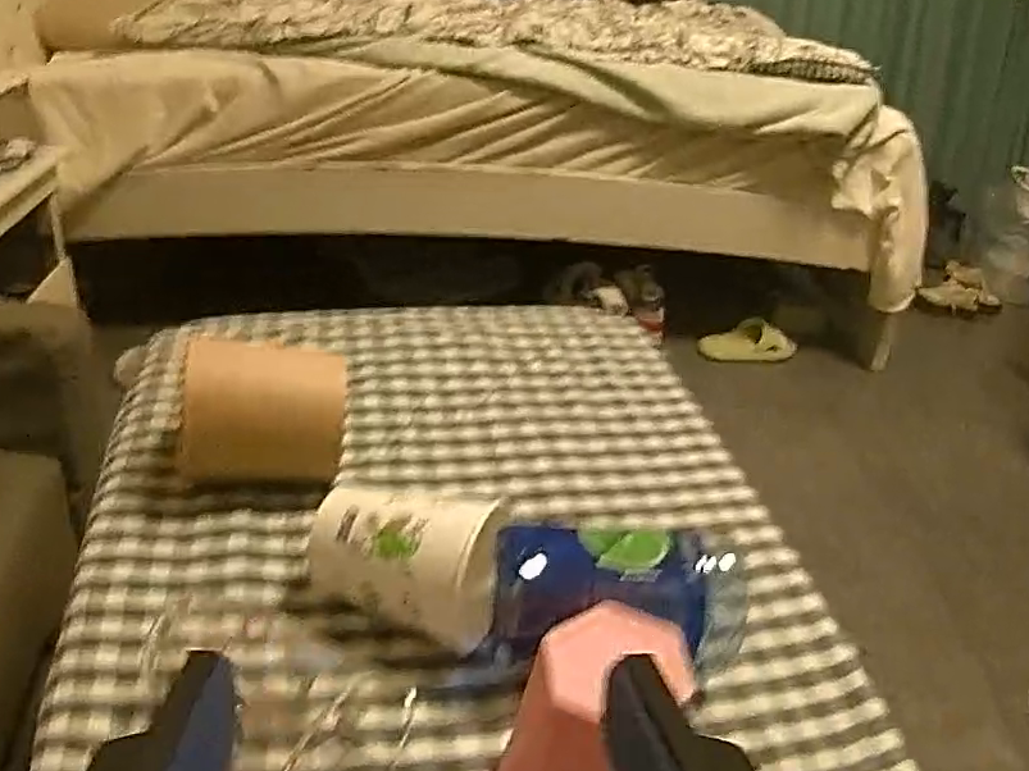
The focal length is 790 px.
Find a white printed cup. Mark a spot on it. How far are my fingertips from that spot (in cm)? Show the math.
Where the fingertips would meet: pixel (415, 675), depth ≈ 13.1 cm
White printed cup: pixel (404, 566), depth ≈ 33.8 cm
Forward = object depth - fingertip depth = 33.8 - 13.1 = 20.7 cm
Right of the fingertips ≈ -0.5 cm
Down from the fingertips ≈ 0.7 cm
Total distance = √(forward² + right² + down²) = √(20.7² + (-0.5)² + 0.7²) = 20.7 cm
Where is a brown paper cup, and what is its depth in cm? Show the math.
Location: (263, 413)
Opposite edges: (181, 410), (344, 426)
Apparent size = √((344 - 181)² + (426 - 410)²) = 164 px
True size ≈ 8.7 cm
Distance from the camera = focal length · true size / apparent size = 790 · 8.7 / 164 = 41.9 cm
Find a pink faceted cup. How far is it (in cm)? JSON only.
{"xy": [570, 746], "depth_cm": 23.7}
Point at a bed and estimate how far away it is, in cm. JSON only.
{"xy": [449, 131], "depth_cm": 137.5}
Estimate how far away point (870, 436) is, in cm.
143.7
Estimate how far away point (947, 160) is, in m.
2.707
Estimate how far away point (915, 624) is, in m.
1.031
